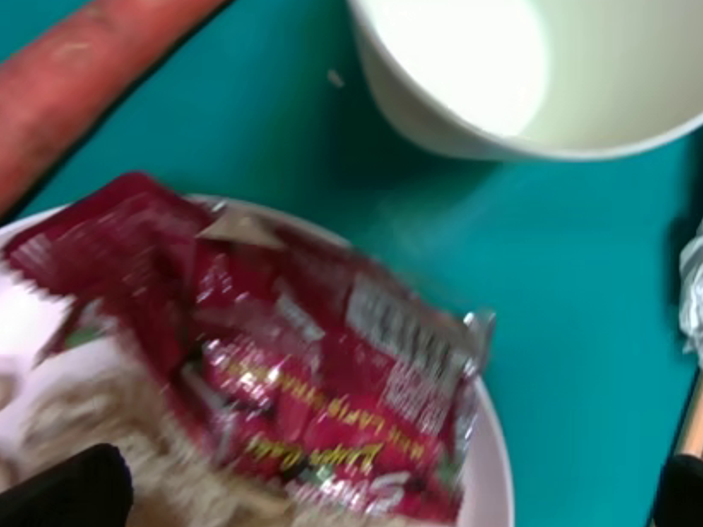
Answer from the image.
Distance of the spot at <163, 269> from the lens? I'd say 12.6cm.
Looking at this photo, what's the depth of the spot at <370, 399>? Depth: 12.9cm.
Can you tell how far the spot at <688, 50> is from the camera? Estimated at 9.6cm.
